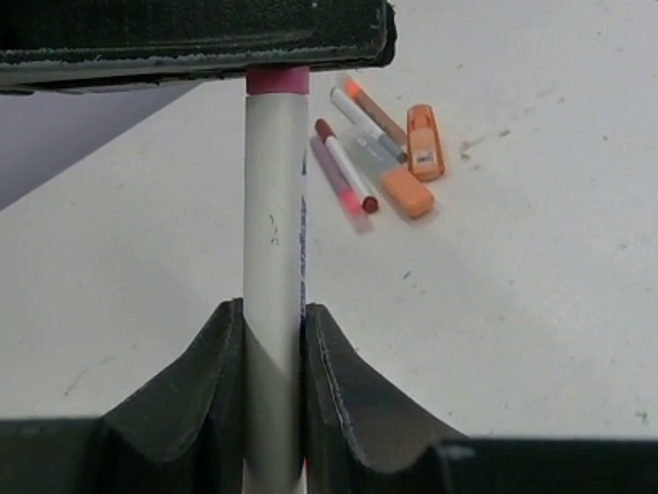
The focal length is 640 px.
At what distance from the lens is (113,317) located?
0.474 m

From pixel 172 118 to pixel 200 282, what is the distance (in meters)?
0.231

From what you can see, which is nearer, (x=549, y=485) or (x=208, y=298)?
(x=549, y=485)

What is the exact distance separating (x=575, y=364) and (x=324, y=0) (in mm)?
312

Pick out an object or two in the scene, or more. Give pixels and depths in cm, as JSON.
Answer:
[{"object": "dark-red-tipped pen", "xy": [351, 171], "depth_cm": 49.8}, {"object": "pale pen", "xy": [274, 193], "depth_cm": 11.9}]

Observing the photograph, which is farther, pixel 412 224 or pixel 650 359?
pixel 412 224

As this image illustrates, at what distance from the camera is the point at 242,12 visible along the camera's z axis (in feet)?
0.350

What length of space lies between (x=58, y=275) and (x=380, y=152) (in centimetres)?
28.8

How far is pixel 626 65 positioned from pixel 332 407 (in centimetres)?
51.3

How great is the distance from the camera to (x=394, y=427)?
0.268 feet

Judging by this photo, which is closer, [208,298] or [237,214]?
[208,298]

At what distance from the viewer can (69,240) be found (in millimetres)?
547

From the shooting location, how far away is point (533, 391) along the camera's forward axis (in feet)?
1.183

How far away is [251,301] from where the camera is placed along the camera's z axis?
12.2cm

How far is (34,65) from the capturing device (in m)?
0.103

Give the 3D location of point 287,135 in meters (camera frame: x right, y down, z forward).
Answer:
(-0.008, -0.021, 0.118)

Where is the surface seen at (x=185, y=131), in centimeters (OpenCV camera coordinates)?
(-14.2, -11.4, 61.2)

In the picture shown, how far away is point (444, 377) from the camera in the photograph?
0.379 metres
